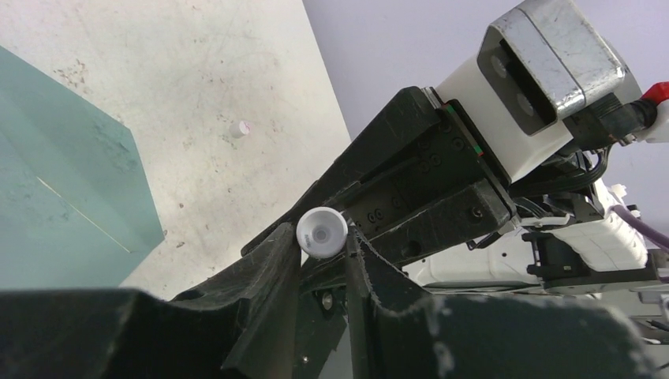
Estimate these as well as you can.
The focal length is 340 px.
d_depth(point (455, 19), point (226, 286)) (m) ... 0.588
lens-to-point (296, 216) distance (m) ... 0.180
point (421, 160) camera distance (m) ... 0.172
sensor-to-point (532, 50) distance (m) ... 0.115
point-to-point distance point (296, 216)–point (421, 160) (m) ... 0.071
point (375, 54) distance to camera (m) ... 0.752
